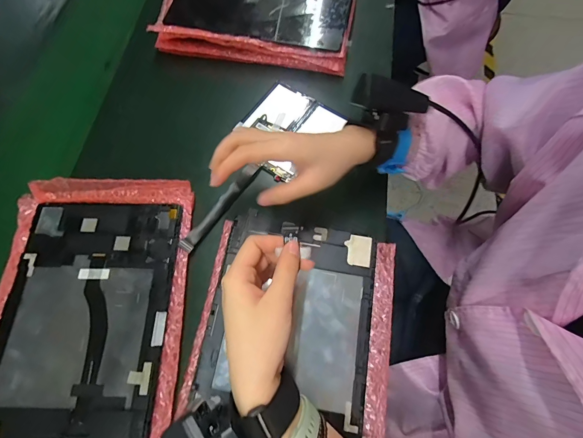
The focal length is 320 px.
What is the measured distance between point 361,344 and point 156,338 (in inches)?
8.00

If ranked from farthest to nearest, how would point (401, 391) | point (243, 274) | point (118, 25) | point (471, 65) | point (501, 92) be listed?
point (471, 65)
point (118, 25)
point (401, 391)
point (501, 92)
point (243, 274)

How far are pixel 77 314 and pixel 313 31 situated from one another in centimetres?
44.7

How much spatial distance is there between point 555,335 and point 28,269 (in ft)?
1.535

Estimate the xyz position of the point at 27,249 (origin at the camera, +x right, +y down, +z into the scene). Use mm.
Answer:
(-284, 32, 340)

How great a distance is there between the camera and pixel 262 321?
0.754ft

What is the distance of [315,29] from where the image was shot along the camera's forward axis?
437 mm

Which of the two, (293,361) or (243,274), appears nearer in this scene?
(243,274)

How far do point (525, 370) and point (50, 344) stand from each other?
0.418 meters

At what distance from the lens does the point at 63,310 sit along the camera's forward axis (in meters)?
0.319

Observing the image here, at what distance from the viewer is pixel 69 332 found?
0.312m

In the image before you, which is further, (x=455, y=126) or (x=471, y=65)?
(x=471, y=65)

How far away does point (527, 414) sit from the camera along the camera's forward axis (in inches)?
8.70

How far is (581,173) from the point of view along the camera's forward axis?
0.222m

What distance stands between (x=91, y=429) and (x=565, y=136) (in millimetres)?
469

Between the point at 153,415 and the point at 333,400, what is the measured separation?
0.165 metres

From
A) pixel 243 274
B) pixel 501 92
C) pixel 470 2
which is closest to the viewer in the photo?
pixel 243 274

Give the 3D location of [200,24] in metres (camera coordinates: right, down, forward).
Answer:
(-0.126, -0.268, 0.437)

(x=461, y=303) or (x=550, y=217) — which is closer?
(x=550, y=217)

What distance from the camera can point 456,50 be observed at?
0.804 metres

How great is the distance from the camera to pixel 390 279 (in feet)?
1.106

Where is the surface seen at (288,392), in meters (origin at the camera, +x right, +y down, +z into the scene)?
(-0.003, 0.130, 0.238)

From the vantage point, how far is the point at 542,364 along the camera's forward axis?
23.3 centimetres
